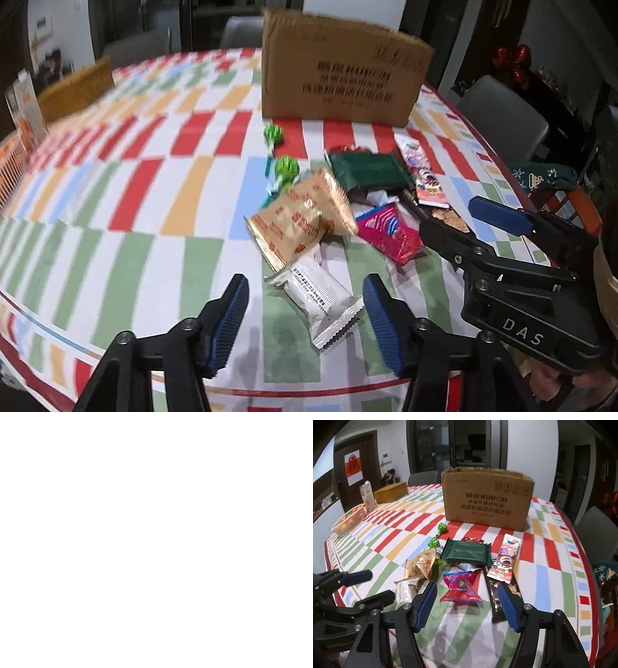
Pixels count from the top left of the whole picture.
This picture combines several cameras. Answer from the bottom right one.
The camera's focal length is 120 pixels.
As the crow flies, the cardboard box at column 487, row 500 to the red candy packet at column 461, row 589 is 0.22 m.
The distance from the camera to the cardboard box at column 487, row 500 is 0.27 m.
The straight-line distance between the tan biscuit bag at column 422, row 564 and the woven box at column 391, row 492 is 0.64 m.
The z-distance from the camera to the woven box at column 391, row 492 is 0.54 m.
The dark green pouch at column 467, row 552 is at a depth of 0.22 m.
